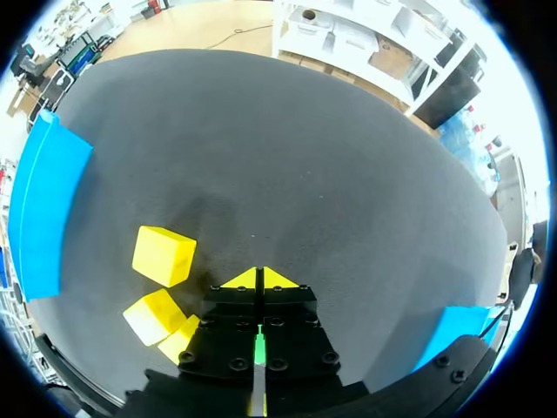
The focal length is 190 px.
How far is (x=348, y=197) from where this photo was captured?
0.125m

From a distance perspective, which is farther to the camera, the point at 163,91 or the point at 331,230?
the point at 163,91

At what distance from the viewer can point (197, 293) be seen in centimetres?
11.2

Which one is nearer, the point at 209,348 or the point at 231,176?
the point at 209,348

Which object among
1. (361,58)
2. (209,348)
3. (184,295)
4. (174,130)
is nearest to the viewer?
(209,348)

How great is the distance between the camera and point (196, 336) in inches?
2.25

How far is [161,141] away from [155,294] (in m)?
0.122

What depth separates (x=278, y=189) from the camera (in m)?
0.126

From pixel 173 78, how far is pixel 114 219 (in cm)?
15.8

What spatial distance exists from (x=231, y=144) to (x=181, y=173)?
44 mm

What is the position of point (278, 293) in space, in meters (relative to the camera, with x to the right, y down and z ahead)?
(0.005, 0.045, 0.084)

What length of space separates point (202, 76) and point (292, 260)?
0.191 metres

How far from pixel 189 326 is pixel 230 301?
0.048 meters

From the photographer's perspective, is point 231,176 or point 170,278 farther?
point 231,176

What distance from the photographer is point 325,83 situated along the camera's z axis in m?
0.146

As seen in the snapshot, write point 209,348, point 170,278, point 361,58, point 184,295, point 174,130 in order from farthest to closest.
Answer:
point 361,58 → point 174,130 → point 184,295 → point 170,278 → point 209,348

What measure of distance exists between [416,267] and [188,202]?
195mm

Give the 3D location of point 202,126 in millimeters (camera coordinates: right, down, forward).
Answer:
(-53, -63, 135)

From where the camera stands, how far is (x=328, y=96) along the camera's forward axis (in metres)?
0.142

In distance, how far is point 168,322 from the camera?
8.7cm

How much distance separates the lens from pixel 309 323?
6.8 cm

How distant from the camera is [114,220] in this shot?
0.120 metres

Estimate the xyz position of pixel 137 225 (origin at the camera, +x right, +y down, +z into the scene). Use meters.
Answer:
(-0.103, 0.018, 0.120)
